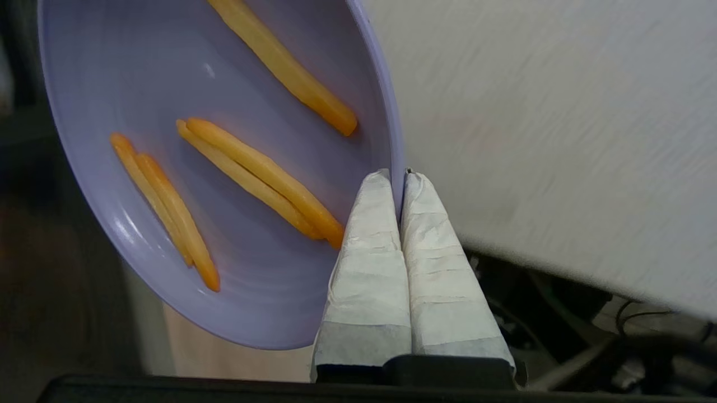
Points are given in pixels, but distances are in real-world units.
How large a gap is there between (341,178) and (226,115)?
7.1 centimetres

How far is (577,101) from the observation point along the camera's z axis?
203mm

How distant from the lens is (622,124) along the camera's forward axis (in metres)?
0.201

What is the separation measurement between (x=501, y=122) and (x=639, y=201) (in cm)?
9.6

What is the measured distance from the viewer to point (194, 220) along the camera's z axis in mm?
206

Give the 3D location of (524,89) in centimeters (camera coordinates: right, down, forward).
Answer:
(9.6, -6.6, 21.0)

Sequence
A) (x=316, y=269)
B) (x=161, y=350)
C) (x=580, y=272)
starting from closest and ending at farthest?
(x=316, y=269) < (x=580, y=272) < (x=161, y=350)

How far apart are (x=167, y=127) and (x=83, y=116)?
1.71 inches

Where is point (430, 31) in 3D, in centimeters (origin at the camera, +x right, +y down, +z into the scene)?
(4.1, -10.1, 21.1)

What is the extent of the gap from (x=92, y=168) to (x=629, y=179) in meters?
0.311

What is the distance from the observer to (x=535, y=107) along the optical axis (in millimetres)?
211

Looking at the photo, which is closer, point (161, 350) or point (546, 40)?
point (546, 40)

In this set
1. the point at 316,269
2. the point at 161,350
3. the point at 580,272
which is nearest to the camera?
the point at 316,269

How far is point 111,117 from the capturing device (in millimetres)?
196

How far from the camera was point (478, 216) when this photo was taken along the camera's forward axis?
25.1 cm

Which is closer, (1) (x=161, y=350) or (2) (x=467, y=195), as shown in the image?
(2) (x=467, y=195)

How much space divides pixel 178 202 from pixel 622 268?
28.3 cm

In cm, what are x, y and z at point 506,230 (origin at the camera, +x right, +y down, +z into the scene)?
(10.1, 1.9, 25.0)

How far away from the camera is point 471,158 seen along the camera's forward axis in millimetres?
235

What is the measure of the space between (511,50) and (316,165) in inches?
5.15

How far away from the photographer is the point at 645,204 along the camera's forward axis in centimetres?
21.5

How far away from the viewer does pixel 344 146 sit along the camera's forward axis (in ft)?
0.526
